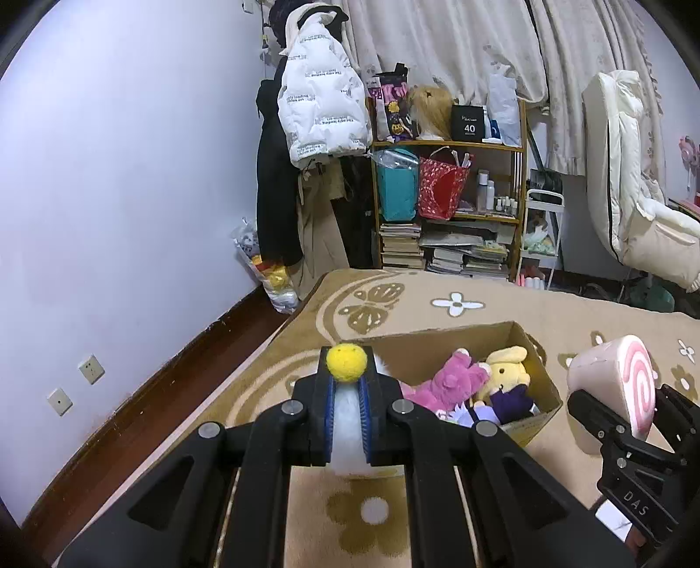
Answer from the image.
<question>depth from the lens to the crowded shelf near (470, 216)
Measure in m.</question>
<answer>~1.101 m</answer>
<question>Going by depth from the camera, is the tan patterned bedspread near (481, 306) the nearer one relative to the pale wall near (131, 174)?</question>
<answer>Yes</answer>
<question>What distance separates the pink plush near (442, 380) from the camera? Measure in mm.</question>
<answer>~299 mm</answer>
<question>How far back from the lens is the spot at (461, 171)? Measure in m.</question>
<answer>~0.954 m</answer>
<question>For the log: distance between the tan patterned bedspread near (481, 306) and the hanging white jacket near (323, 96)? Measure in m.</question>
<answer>~0.843 m</answer>
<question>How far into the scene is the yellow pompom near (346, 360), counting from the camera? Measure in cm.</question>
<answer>~9.9 cm</answer>
